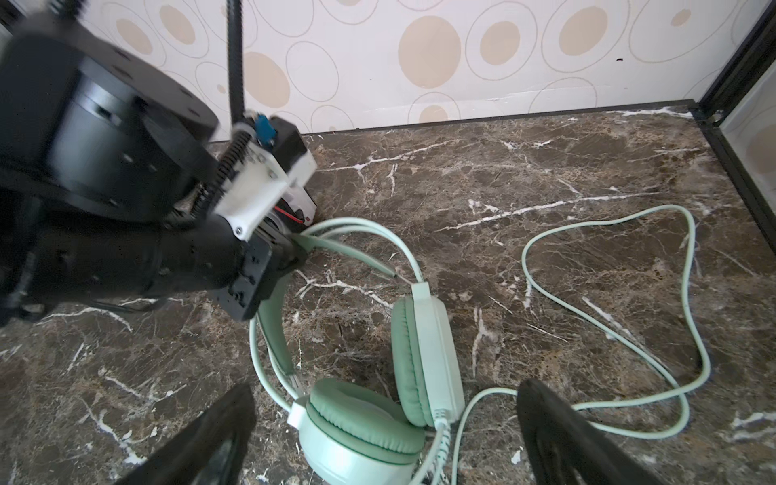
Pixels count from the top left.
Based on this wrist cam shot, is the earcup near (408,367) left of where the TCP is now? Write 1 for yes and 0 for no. 0
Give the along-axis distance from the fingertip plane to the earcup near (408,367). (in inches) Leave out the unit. 3
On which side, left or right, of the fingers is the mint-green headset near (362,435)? left
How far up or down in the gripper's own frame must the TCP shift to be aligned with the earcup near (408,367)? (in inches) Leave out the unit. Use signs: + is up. -3
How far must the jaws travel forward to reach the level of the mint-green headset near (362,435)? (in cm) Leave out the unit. 4
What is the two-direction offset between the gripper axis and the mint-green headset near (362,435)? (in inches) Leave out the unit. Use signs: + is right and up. -1, -4
